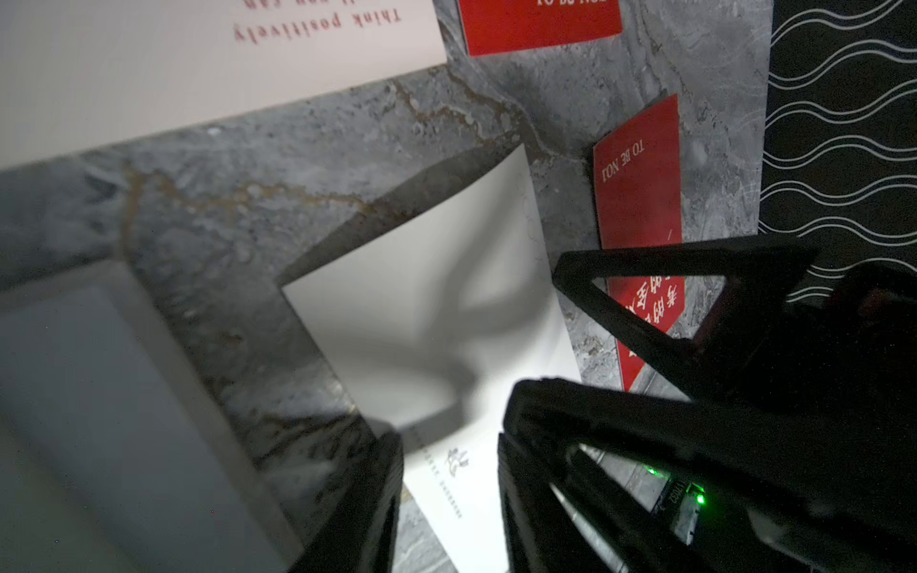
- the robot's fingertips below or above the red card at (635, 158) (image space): below
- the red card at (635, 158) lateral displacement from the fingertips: right by 0.097 m
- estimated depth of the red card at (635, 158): 0.169 m
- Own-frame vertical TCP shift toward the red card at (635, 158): up
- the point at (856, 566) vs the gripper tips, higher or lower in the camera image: lower
